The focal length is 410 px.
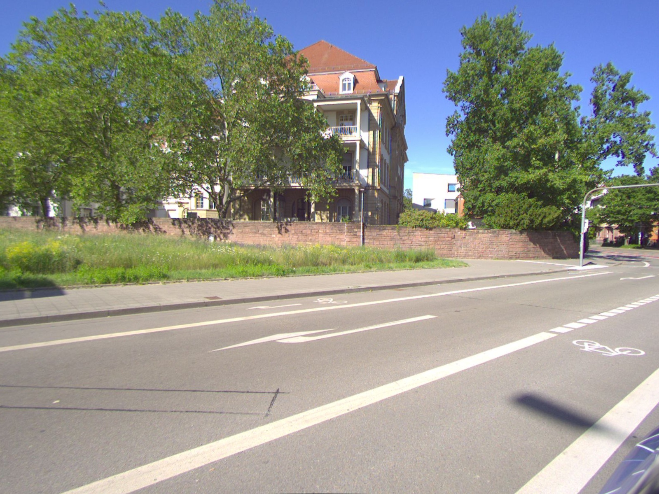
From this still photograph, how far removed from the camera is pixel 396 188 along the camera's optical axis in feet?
174

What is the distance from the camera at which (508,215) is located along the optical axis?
3184 cm

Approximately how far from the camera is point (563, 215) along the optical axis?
3511 cm

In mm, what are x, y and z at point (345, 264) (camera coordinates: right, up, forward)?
(732, -738, 18473)

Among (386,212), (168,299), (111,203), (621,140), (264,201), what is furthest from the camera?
(386,212)

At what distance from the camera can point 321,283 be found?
12.8 m

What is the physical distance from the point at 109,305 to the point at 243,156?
21.2 meters

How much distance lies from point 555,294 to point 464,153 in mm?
30945

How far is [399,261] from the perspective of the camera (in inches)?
782

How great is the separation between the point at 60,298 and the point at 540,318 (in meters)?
10.0

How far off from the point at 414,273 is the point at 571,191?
21.9 m

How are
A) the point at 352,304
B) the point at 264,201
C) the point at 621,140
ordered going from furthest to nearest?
the point at 264,201
the point at 621,140
the point at 352,304

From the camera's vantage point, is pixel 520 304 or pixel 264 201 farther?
pixel 264 201

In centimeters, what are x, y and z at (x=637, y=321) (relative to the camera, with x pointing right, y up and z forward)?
(606, -141, 819)

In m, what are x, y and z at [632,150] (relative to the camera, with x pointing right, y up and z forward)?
(22.83, 7.04, 31.19)

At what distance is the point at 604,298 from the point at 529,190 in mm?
23239

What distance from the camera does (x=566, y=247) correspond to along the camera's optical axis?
118ft

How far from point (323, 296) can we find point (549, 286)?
338 inches

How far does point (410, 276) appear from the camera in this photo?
15655mm

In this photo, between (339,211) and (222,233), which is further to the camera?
(339,211)

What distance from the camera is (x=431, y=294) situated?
39.5ft

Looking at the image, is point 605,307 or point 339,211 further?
point 339,211

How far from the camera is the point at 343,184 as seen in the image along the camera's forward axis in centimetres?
3995
